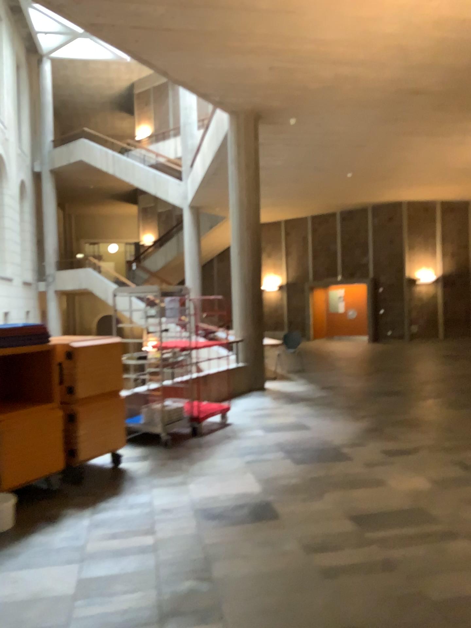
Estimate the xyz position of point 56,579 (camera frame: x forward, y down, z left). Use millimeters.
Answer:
(2982, 1539, 1038)

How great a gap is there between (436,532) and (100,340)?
10.3 feet

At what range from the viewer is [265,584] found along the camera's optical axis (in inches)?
113

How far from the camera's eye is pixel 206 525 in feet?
12.0

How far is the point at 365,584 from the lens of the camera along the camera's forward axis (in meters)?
2.84

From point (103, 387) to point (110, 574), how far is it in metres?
2.07

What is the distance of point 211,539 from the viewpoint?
3.44 metres

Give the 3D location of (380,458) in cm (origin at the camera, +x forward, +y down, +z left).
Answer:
(488, 138, -136)

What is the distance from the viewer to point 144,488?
4418mm

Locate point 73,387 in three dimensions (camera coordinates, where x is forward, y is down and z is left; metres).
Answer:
(4.56, 0.67, 1.44)

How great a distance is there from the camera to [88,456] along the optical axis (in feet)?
15.3

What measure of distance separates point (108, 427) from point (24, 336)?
121 cm

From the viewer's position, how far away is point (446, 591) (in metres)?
2.75

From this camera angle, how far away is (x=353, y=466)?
15.6ft

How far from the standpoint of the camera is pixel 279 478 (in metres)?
4.55
